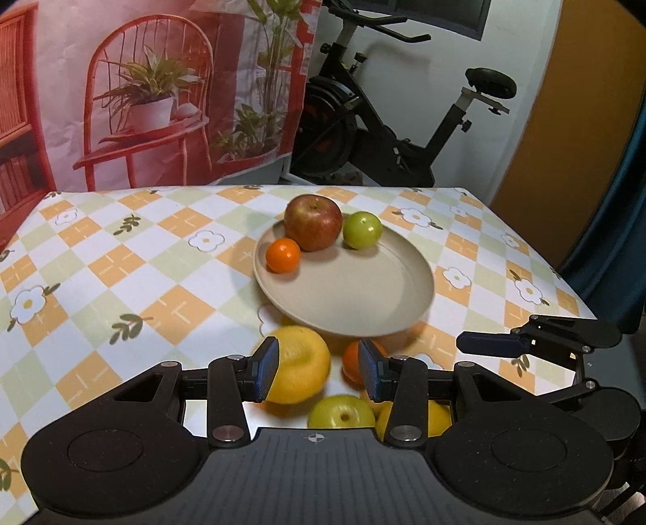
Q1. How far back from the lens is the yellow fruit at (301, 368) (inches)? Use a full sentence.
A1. Along the camera's viewing axis, the yellow fruit at (301, 368) is 7.7 inches out.

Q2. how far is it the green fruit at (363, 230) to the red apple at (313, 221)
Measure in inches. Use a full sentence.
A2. The green fruit at (363, 230) and the red apple at (313, 221) sit about 2.6 inches from each other.

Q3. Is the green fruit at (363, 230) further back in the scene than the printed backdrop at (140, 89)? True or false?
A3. false

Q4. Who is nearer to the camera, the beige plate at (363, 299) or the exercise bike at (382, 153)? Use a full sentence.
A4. From the camera's viewpoint, the closer of the beige plate at (363, 299) and the exercise bike at (382, 153) is the beige plate.

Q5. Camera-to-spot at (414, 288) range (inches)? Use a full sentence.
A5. The distance from the camera to the spot at (414, 288) comes out to 12.9 inches.

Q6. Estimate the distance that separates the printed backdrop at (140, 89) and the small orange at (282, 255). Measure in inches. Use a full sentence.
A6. distance from the printed backdrop at (140, 89) to the small orange at (282, 255) is roughly 26.7 inches

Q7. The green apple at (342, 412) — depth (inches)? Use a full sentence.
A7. The green apple at (342, 412) appears at a camera distance of 7.2 inches.

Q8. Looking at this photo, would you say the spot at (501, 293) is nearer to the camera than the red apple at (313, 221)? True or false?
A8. false

